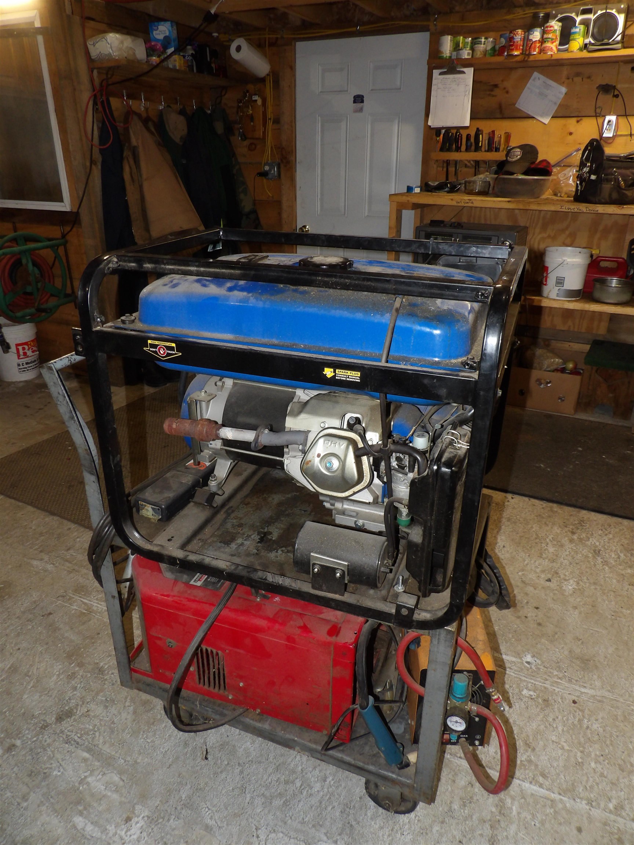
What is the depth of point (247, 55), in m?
3.631
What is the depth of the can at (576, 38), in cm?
286.3
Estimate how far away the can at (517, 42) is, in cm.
297.8
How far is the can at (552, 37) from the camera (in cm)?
290.8
